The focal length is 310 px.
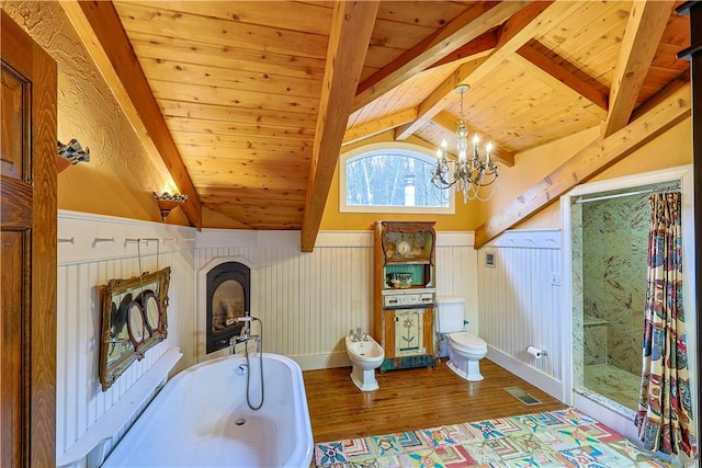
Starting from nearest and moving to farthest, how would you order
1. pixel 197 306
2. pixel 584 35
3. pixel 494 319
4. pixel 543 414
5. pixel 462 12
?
pixel 462 12 < pixel 584 35 < pixel 543 414 < pixel 197 306 < pixel 494 319

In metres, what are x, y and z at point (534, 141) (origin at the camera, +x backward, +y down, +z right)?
(-3.24, -0.98, 1.95)

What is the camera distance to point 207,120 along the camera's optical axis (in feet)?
6.48

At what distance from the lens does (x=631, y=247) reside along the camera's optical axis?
3395 mm

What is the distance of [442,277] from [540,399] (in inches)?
64.8

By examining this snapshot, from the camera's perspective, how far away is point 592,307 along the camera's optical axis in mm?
3740

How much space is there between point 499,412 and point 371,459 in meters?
1.31

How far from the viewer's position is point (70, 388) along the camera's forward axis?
129cm

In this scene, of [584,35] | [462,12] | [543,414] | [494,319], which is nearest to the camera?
[462,12]

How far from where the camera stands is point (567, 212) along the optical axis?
2.82 meters

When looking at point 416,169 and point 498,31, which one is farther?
point 416,169

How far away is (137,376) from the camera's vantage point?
1938mm

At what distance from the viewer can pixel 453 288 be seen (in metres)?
4.12

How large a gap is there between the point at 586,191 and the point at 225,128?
2.96m

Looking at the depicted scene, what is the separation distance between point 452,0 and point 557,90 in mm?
1406

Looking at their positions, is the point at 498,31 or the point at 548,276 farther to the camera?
the point at 548,276

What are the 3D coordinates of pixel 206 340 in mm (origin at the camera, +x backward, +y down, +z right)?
(-3268, 1138, -1542)

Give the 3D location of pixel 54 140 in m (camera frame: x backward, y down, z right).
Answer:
(-0.84, -0.25, -0.81)

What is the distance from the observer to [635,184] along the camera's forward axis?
2264 millimetres

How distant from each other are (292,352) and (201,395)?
1284 mm

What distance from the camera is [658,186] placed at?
223 cm

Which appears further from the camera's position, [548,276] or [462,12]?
[548,276]

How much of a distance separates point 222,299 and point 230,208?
1.02 m
